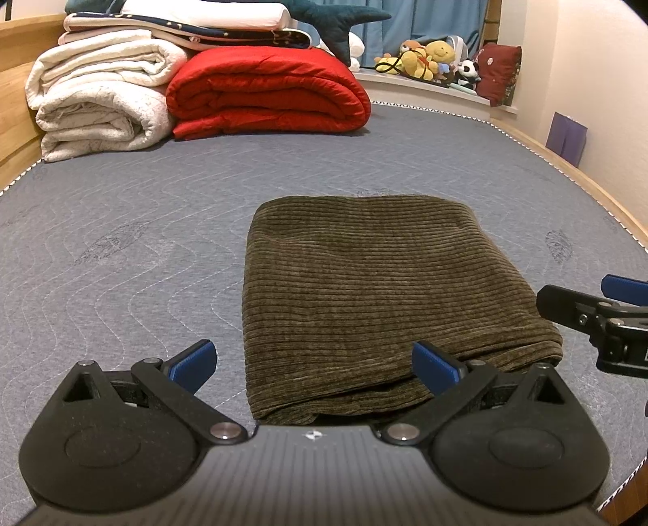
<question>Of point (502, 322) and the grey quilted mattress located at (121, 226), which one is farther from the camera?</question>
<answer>The grey quilted mattress located at (121, 226).</answer>
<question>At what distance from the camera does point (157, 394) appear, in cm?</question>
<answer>7.2 cm.</answer>
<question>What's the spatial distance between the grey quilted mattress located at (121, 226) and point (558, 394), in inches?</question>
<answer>22.0 in.</answer>
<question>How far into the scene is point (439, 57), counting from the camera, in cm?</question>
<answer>123.1 cm.</answer>
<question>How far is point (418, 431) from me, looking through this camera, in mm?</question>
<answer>61 mm.</answer>
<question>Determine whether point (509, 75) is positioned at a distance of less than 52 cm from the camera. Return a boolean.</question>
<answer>False</answer>
